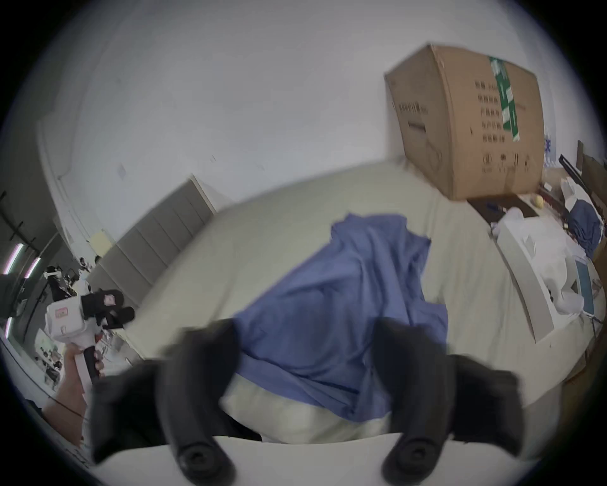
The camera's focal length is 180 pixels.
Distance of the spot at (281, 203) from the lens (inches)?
40.0 inches

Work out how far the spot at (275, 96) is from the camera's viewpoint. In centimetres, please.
84.5 centimetres

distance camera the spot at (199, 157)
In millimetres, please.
1223 millimetres

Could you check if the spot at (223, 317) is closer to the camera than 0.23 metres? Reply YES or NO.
NO

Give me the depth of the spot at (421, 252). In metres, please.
0.373 metres

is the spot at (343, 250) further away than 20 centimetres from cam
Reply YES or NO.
YES

